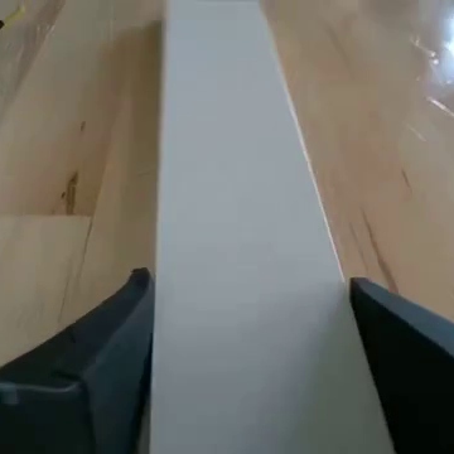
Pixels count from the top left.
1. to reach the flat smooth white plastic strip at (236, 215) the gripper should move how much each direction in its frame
Looks like 5 mm left, 18 mm up and 15 mm forward.
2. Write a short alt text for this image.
A long, flat white piece sits between two dark gripper fingers above a wooden surface.
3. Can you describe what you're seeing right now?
I see a smooth, pale board-like object running away from me between my two black fingers, with light brown wood that has visible grain and a few dark marks beneath it.
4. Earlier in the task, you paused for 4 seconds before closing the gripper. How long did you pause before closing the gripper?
4 seconds
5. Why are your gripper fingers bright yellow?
They aren't yellow; they're black.
